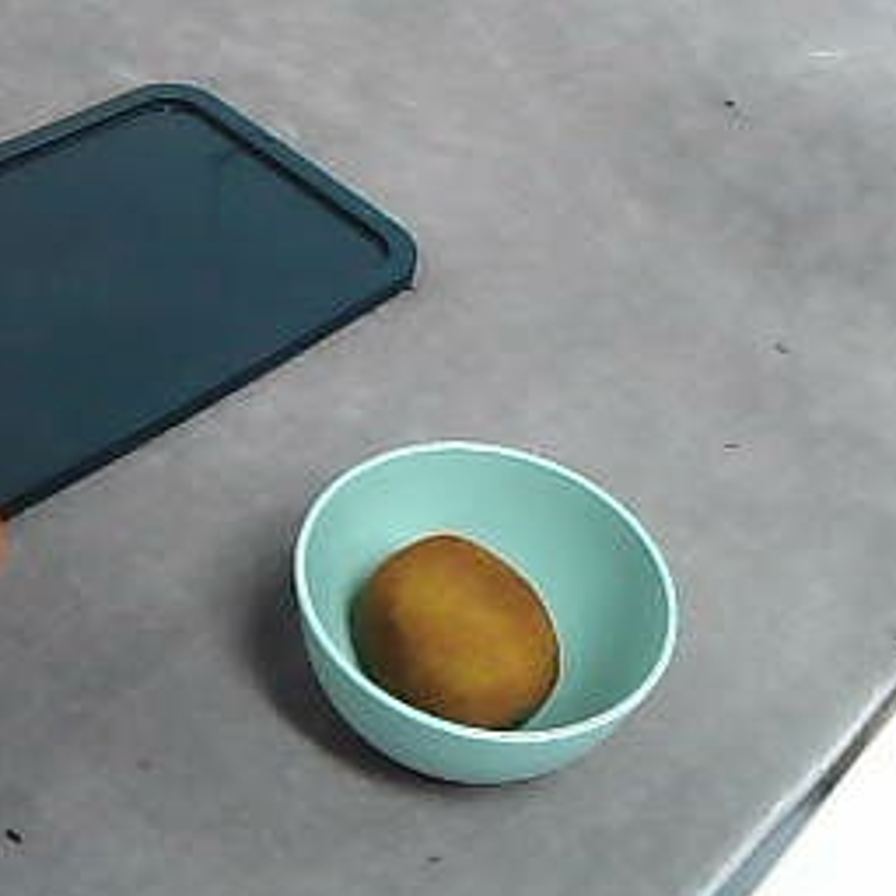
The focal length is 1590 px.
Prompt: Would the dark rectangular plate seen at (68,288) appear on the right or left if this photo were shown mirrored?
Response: Right

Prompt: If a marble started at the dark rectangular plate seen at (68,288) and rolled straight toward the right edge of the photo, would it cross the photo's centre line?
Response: Yes

